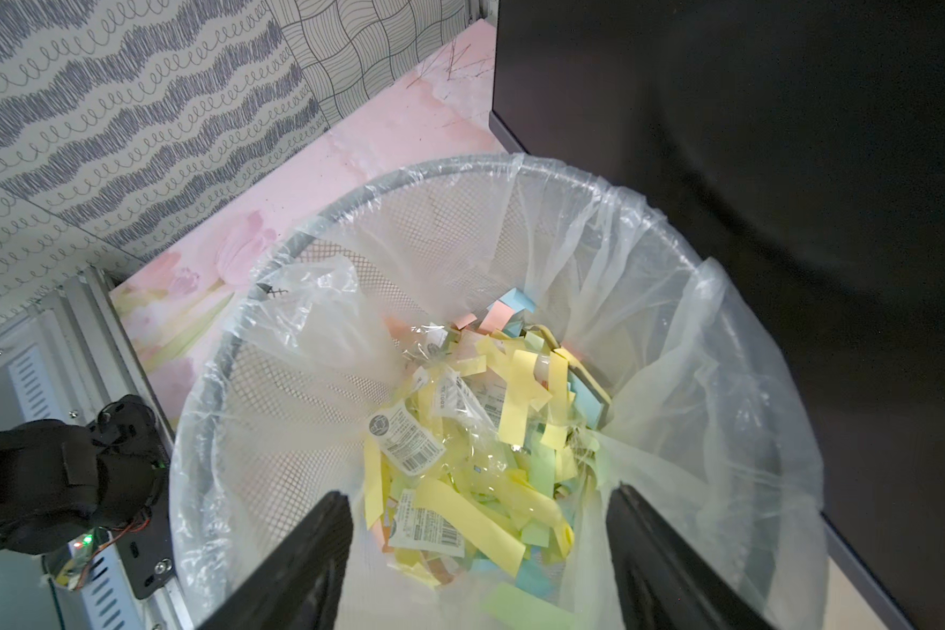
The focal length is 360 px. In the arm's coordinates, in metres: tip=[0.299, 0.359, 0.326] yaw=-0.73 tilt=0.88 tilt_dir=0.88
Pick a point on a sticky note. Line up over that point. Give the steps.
Sticky note: pixel (518, 608)
Spot straight below the gripper: (487, 484)
Error right in the image ≈ 0.015 m
Error up in the image ≈ -0.050 m
Image right, in the arm's axes = (cos(yaw), sin(yaw)) = (cos(-0.73), sin(-0.73)) = (0.745, -0.667)
Image up, in the arm's axes = (-sin(yaw), cos(yaw)) = (0.667, 0.745)
Move = error right · image right + error up · image up = 0.015 · (0.745, -0.667) + (-0.050) · (0.667, 0.745) = (-0.022, -0.047) m
Goal = tip + move = (0.299, 0.359) + (-0.022, -0.047) = (0.277, 0.312) m
Length of the move = √((-0.022)² + (-0.047)²) = 0.052 m
Lined up before moving (within 0.02 m)? 0.052 ≥ 0.02, so no
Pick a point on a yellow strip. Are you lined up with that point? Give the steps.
Yellow strip: pixel (439, 499)
Spot straight below the gripper: (487, 484)
Error right in the image ≈ -0.032 m
Error up in the image ≈ -0.009 m
Image right, in the arm's axes = (cos(yaw), sin(yaw)) = (cos(-0.73), sin(-0.73)) = (0.745, -0.667)
Image up, in the arm's axes = (-sin(yaw), cos(yaw)) = (0.667, 0.745)
Move = error right · image right + error up · image up = -0.032 · (0.745, -0.667) + (-0.009) · (0.667, 0.745) = (-0.030, 0.015) m
Goal = tip + move = (0.299, 0.359) + (-0.030, 0.015) = (0.269, 0.374) m
Length of the move = √((-0.030)² + 0.015²) = 0.034 m
Lined up (within 0.02 m)? 0.034 ≥ 0.02, so no
